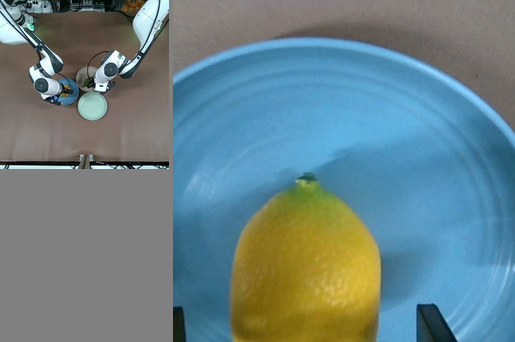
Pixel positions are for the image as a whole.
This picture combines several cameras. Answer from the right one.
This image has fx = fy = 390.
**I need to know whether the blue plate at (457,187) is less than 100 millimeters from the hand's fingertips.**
yes

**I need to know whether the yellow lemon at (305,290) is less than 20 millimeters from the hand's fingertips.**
no

